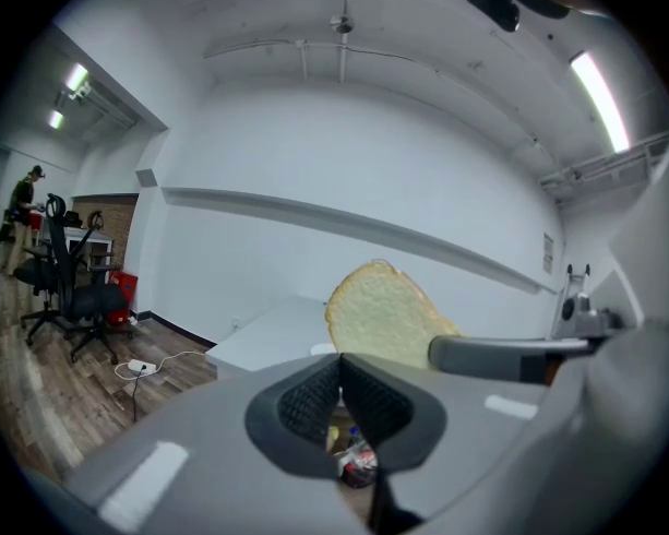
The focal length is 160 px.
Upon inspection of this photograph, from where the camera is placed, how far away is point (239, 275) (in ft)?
4.15

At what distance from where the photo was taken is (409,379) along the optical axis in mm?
62

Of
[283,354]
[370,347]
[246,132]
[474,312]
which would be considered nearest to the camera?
[370,347]

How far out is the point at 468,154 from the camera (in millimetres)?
1253

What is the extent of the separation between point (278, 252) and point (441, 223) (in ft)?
4.52

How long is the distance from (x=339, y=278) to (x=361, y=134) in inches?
49.58

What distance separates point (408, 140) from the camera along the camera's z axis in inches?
47.97

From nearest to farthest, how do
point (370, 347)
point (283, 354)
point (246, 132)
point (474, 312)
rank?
point (370, 347)
point (283, 354)
point (246, 132)
point (474, 312)

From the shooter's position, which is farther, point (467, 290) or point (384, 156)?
point (467, 290)

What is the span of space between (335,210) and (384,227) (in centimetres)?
44.2

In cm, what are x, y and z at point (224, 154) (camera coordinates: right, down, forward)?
(-96.7, -100.4, 112.8)

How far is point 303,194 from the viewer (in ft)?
3.83

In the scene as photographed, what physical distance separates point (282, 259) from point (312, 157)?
0.85 meters

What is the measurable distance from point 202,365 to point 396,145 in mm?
2451

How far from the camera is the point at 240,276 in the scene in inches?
49.76

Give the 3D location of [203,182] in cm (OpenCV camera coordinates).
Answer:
(-113.3, -74.3, 111.8)

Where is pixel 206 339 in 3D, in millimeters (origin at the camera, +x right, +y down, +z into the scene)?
(-1207, 671, 1247)

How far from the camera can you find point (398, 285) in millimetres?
141

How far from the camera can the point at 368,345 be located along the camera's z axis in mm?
133

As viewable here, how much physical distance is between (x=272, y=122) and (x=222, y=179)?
0.68 m

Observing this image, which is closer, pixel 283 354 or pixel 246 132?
pixel 283 354

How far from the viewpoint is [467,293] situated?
137.7cm
